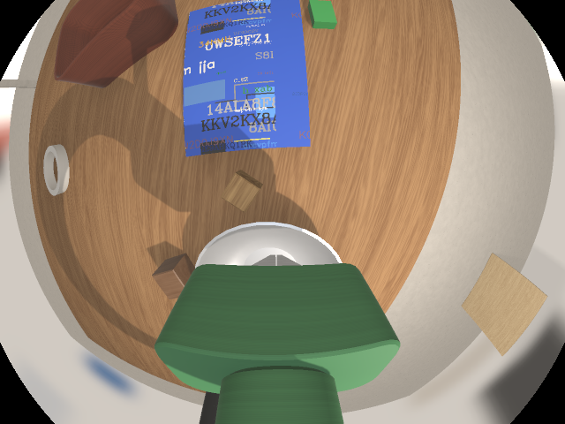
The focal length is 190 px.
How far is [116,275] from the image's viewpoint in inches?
10.30

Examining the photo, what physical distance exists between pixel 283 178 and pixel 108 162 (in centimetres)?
26.2

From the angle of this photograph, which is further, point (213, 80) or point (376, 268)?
point (376, 268)

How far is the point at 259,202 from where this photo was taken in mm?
221

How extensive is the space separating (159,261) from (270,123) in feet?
0.824

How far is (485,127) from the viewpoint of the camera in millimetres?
761

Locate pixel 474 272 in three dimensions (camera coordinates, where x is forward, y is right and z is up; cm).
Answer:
(118.2, 192.0, -60.5)

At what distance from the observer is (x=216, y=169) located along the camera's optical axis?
0.681 ft

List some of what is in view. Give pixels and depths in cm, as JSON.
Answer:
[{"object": "block", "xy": [174, 275], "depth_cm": 20.3}, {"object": "cube", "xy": [241, 190], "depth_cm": 18.6}, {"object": "book", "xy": [245, 78], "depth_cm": 16.0}]

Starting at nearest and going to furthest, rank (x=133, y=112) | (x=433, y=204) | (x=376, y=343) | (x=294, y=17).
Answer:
(x=376, y=343) → (x=294, y=17) → (x=133, y=112) → (x=433, y=204)

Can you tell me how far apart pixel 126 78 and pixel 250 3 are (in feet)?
0.624

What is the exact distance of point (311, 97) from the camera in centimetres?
18.3

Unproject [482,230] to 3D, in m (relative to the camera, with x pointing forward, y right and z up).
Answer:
(1.031, 1.739, -0.165)

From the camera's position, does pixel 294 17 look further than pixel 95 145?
No

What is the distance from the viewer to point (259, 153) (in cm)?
20.3

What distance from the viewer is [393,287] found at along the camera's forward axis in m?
0.270

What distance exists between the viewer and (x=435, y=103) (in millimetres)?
177

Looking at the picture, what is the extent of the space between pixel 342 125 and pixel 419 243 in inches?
8.28
